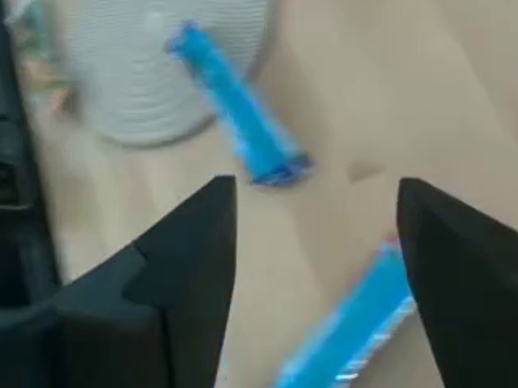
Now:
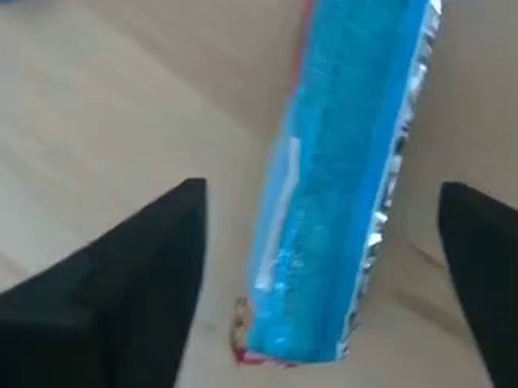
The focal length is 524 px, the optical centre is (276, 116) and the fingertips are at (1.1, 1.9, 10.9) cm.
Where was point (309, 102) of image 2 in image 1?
[341, 311]
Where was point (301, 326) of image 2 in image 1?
out of view
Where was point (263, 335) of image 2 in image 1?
out of view
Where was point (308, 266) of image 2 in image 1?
[311, 371]
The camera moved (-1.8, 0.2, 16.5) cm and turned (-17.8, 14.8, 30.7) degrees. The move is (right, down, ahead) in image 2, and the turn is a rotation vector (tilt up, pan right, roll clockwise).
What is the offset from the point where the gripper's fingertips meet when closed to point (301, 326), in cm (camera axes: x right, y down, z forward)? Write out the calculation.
Match in image 1: out of view, so can't triangulate
Estimated depth ≈ 12.3 cm
Right of the camera = (x - centre x) · depth / focal length = (301 - 276) · 12.3 / 524 = 0.6 cm
Down from the camera = (y - centre y) · depth / focal length = (326 - 116) · 12.3 / 524 = 4.9 cm
From the fingertips = (right, down, depth) - fingertips = (0.6, 4.9, 12.3) - (1.1, 1.9, 10.9) = (-0.5, 3.0, 1.4) cm
Would the fingertips close on that exact spot? no
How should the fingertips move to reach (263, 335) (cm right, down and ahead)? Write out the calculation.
Match in image 1: out of view, so can't triangulate
Estimated depth ≈ 12.5 cm
Right of the camera = (x - centre x) · depth / focal length = (263 - 276) · 12.5 / 524 = -0.3 cm
Down from the camera = (y - centre y) · depth / focal length = (335 - 116) · 12.5 / 524 = 5.2 cm
From the fingertips = (right, down, depth) - fingertips = (-0.3, 5.2, 12.5) - (1.1, 1.9, 10.9) = (-1.4, 3.3, 1.6) cm
Would the fingertips close on that exact spot? no
